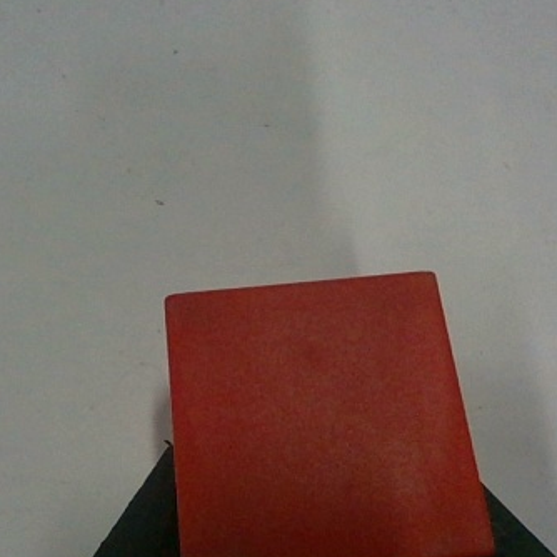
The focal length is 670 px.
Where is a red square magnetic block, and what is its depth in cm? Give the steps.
Location: (326, 462)
Opposite edges: (174, 444), (464, 413)
Size in the image = sqrt((464 - 174)**2 + (444 - 413)**2) = 292 px
True size ~ 3.4 cm
Depth = focal length * true size / size in the image = 670 * 3.4 / 292 = 7.8 cm
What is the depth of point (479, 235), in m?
0.128
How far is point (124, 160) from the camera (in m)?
0.133
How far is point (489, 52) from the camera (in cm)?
14.5
